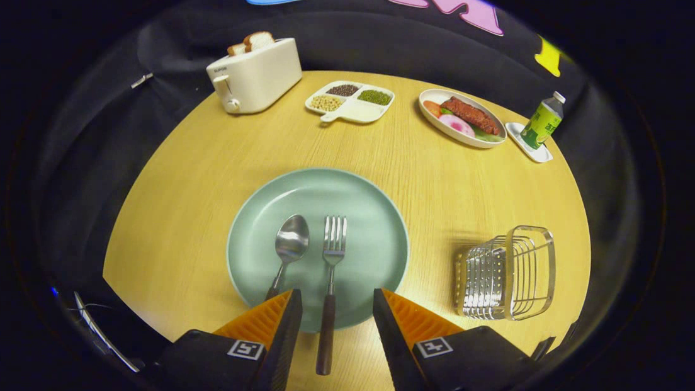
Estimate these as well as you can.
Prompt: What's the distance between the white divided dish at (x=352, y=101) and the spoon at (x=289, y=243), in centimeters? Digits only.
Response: 33.1

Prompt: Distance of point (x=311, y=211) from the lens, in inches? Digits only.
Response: 9.8

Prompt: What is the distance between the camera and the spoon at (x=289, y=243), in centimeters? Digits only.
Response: 22.2

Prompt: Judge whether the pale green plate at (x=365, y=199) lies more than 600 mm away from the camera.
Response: no

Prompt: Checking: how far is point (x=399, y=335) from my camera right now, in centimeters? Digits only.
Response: 7.5

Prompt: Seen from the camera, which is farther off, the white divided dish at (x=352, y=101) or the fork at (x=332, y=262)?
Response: white divided dish

